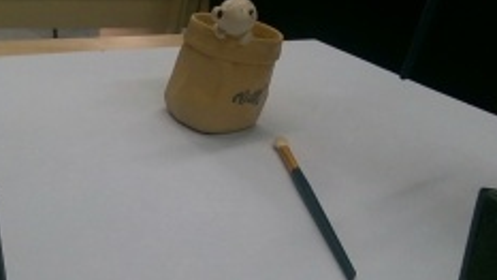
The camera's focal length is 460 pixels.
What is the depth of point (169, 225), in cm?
26.0
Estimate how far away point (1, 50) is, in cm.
47.4
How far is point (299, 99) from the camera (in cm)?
48.2
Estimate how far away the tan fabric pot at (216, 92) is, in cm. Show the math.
Actual size ≈ 7.0 cm
Edges: (203, 130), (233, 39)
Size in pixels = √((233 − 203)² + (130 − 39)²) = 96 px
Depth = focal length × actual size ÷ size in pixels = 460 × 7.0 ÷ 96 = 33.5 cm
